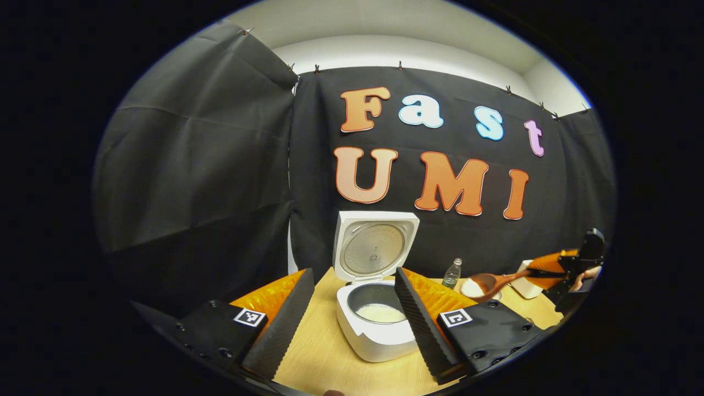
Operator: Depth-wise, the spot at (300, 183) or the spot at (421, 166): which comes first?
Robot: spot at (421, 166)
Operator: please estimate depth for the spot at (290, 161)
In centimeters, please. Number only.
Robot: 98.2
Operator: How far into the scene is the spot at (485, 228), counting from the camera? In centimeters, please. Number only.
Robot: 70.2
Operator: Need the farther of the spot at (262, 208) and the spot at (241, 176) from the camera.
Robot: spot at (262, 208)
Operator: Calculate the distance from the spot at (421, 166) to the spot at (262, 208). In centimeters, please. Number only.
Robot: 80.2
Operator: I need to know: is the spot at (241, 206) over 100 cm from the camera? Answer yes or no.
Robot: No
Operator: Not the pixel distance, the real one: how far is the spot at (300, 183) from the spot at (241, 176)? In centimeters, please. Number only.
Robot: 41.6
